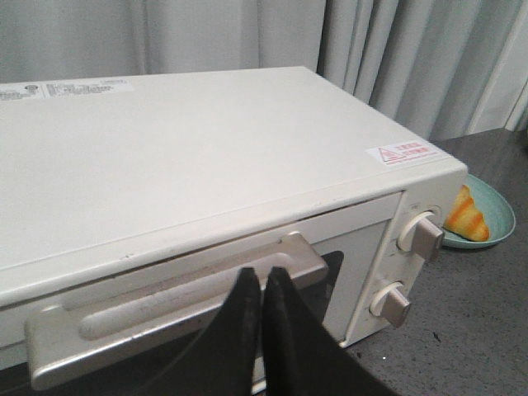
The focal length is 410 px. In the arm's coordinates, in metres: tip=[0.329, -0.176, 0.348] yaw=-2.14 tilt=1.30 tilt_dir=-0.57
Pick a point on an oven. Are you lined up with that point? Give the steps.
Oven: at (151, 186)
Going straight down, the gripper lands at: (259, 369)
Error right in the image ≈ -0.059 m
Error up in the image ≈ 0.100 m
Image right, in the arm's axes = (cos(yaw), sin(yaw)) = (cos(-2.14), sin(-2.14)) = (-0.539, -0.842)
Image up, in the arm's axes = (-sin(yaw), cos(yaw)) = (0.842, -0.539)
Move = error right × image right + error up × image up = -0.059 × (-0.539, -0.842) + 0.100 × (0.842, -0.539) = (0.116, -0.004) m
Goal = tip + move = (0.329, -0.176) + (0.116, -0.004) = (0.445, -0.180) m
Length of the move = √(0.116² + (-0.004)²) = 0.116 m
Lined up (within 0.02 m)? 0.116 ≥ 0.02, so no
